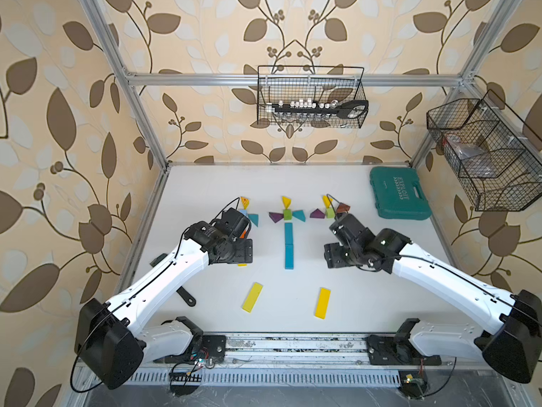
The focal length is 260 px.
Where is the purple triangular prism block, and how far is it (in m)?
(276, 217), 1.034 m
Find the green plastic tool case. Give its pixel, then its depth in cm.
(398, 193), 105.7 cm
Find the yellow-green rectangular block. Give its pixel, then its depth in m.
(253, 295), 0.858 m
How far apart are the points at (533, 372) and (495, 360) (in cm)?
4.8
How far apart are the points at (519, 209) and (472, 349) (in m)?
0.424
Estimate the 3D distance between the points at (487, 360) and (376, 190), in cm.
70.8
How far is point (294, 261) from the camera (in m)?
0.936
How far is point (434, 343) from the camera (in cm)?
57.5
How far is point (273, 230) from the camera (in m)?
1.028
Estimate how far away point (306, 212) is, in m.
1.048
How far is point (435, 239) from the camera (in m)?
0.996
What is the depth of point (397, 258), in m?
0.514
